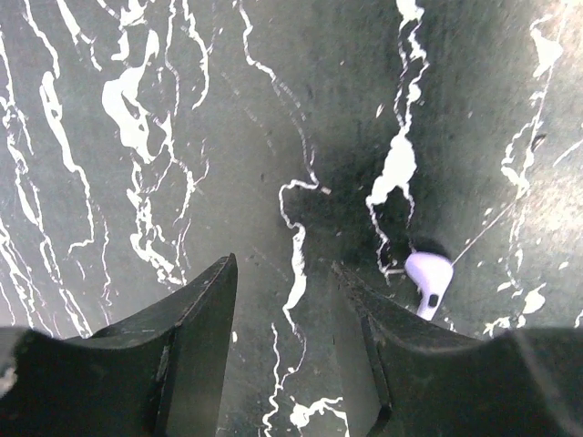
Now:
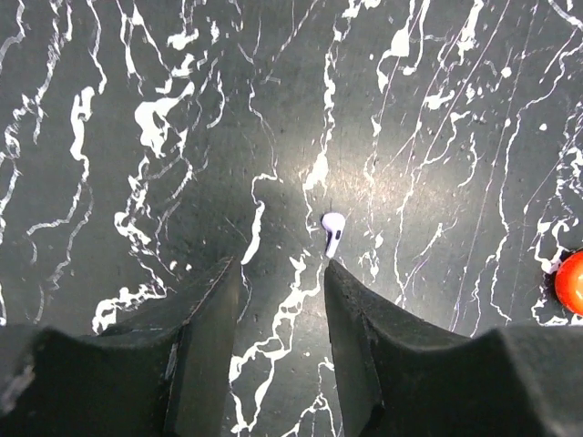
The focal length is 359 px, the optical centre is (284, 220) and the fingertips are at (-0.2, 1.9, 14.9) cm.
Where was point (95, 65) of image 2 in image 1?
[36, 33]
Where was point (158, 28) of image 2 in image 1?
out of view
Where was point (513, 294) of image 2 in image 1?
out of view
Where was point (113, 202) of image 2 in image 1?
[123, 222]
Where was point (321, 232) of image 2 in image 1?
[407, 277]
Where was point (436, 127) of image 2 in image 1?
out of view
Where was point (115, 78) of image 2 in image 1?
[63, 50]
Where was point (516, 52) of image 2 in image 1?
out of view
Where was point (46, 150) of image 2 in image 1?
[45, 162]
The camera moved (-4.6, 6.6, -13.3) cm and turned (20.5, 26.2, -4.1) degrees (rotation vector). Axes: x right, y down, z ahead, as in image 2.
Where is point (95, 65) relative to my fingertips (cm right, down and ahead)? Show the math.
In image 1: (36, 33)
Lens distortion: small
Corrected for the turn = (36, 33) rotated by (-20.5, -26.2, 4.1) degrees = (-241, 89)
Shift in x = -241 − 95 = -336 px
Pixels from centre = -241 − 284 = -525 px
Depth = (focal length × move right − pixels from centre × move ahead) / shift = (359 × (-4.6) − (-525) × (-13.3)) / (-336) = (-1651.4 − 6982.5) / (-336) = -8633.9 / (-336) = 25.7 cm
Right of the camera ≈ -13.8 cm
Down from the camera ≈ -11.3 cm
Offset = (right, down, depth) − fingertips = (-13.8, -11.3, 25.7) − (-0.2, 1.9, 14.9) = (-13.6, -13.2, 10.8) cm
Between the fingers? no
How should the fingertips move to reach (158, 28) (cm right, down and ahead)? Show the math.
In image 1: out of view, so can't triangulate
Depth ≈ 25.5 cm
Right of the camera ≈ -9.1 cm
Down from the camera ≈ -13.9 cm
Offset = (right, down, depth) − fingertips = (-9.1, -13.9, 25.5) − (-0.2, 1.9, 14.9) = (-8.9, -15.8, 10.6) cm
Between the fingers? no
